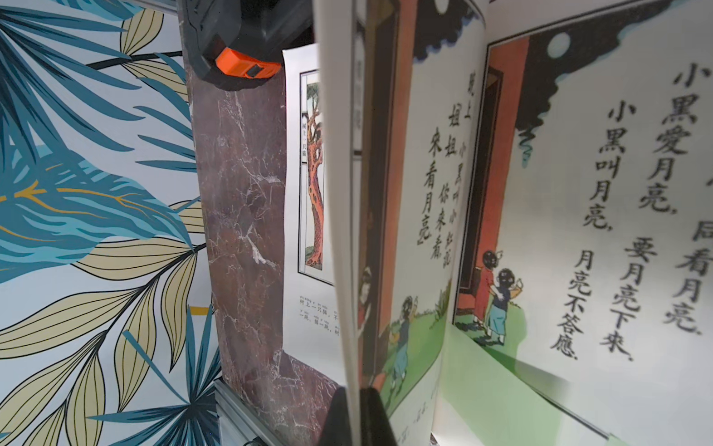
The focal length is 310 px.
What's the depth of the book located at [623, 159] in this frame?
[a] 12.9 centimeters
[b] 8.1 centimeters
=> a
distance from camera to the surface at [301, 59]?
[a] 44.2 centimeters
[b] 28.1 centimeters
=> b
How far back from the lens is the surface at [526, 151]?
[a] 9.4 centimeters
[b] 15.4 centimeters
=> b
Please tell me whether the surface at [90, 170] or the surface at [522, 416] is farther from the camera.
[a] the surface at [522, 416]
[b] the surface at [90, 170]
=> b
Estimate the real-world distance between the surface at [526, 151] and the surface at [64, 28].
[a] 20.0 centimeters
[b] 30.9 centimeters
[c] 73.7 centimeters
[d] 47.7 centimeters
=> c
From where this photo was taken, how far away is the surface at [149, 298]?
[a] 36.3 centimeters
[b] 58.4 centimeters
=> b
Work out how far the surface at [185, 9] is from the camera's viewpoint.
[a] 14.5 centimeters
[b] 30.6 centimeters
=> b
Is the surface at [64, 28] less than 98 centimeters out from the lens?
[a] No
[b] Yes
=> b
